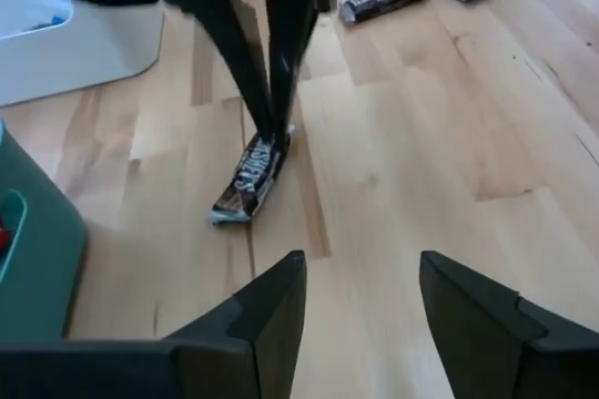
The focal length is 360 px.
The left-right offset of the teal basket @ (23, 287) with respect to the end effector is 0.15 metres to the left.
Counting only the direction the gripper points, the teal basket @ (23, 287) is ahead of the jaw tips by 0.04 metres.
